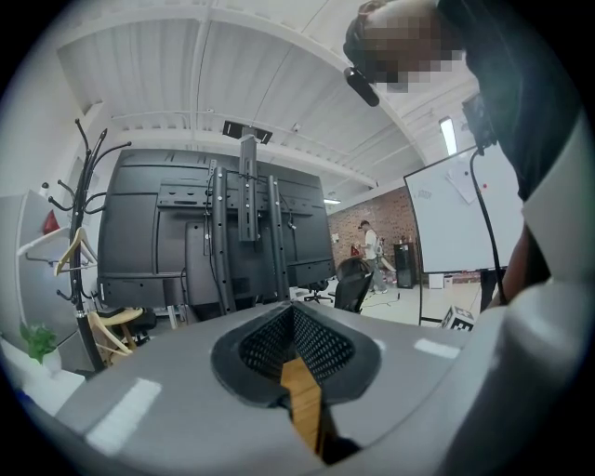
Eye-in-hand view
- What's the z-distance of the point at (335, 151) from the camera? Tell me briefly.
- Somewhere near 2.46 meters.
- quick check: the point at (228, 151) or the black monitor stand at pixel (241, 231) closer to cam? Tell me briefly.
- Looks like the black monitor stand at pixel (241, 231).
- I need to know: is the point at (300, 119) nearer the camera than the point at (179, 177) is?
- no
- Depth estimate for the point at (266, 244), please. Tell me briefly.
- 0.60 meters or so.
